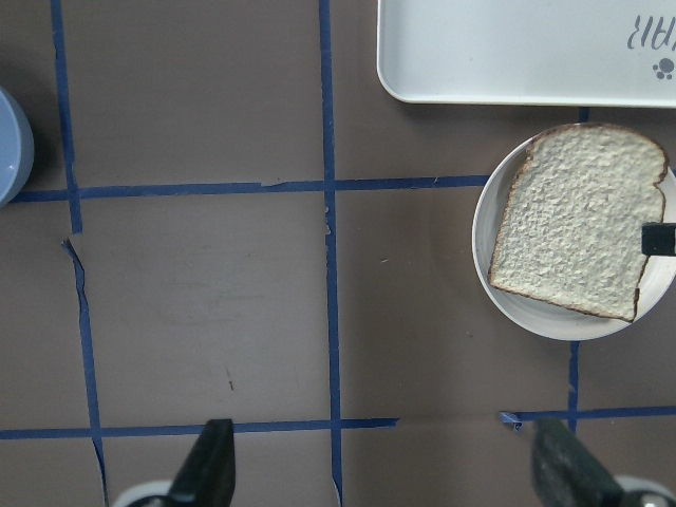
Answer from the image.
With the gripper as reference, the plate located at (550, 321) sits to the right.
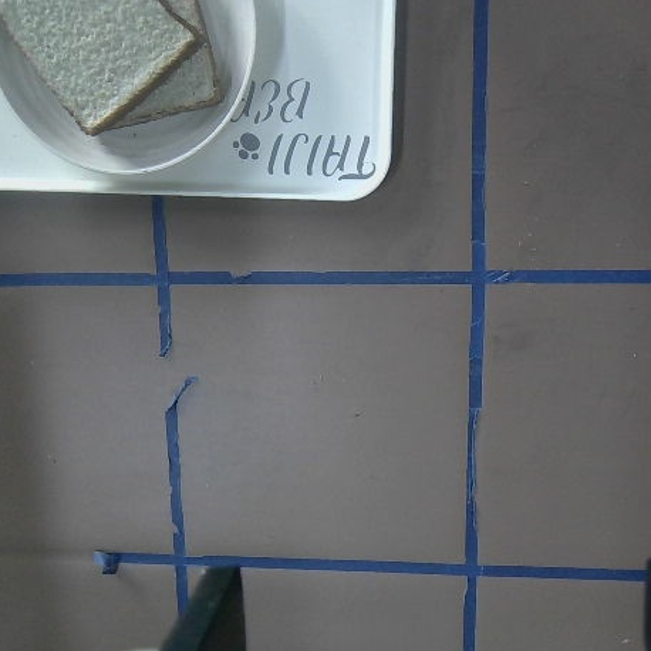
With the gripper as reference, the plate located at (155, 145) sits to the left.
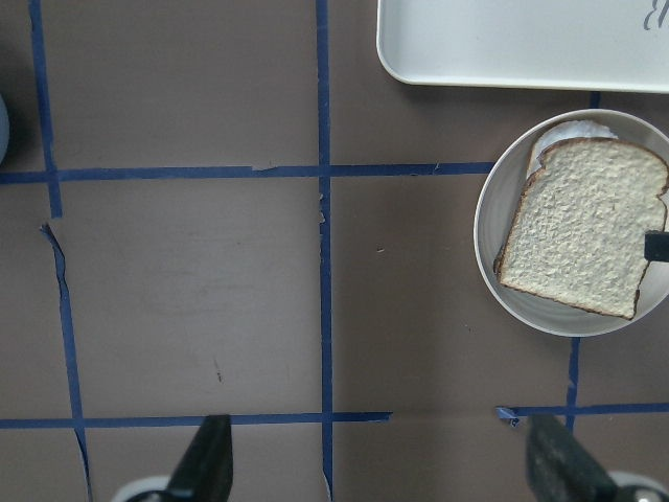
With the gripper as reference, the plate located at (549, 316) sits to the right.
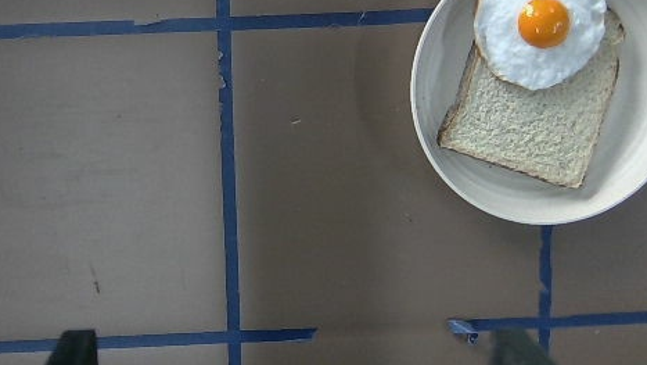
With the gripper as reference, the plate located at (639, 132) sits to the right.
